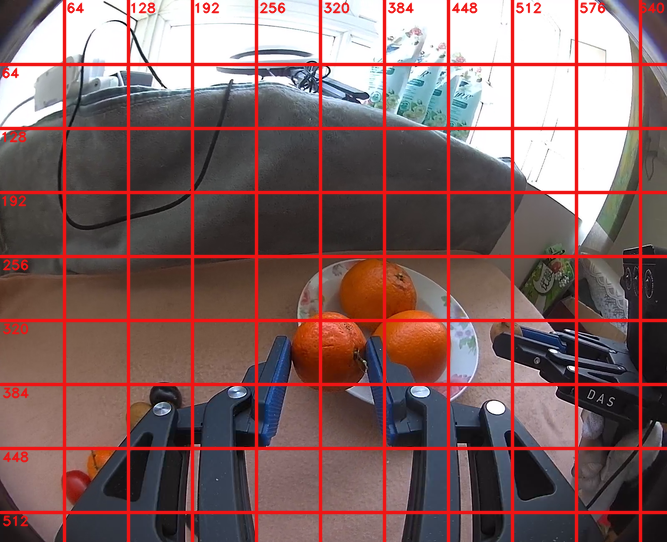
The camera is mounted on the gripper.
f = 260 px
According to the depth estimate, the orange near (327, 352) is 4.4 inches from the camera.
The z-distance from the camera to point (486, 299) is 13.1 inches.
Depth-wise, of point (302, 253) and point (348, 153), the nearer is point (348, 153).
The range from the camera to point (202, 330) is 8.1 inches.
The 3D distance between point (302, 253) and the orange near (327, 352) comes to 7.8 inches.
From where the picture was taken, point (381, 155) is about 9.6 inches away.
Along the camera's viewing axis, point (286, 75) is 13.3 inches out.
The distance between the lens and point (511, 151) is 48.9 inches.
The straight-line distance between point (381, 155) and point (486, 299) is 10.2 inches.
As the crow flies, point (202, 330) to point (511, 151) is 75.1 inches.
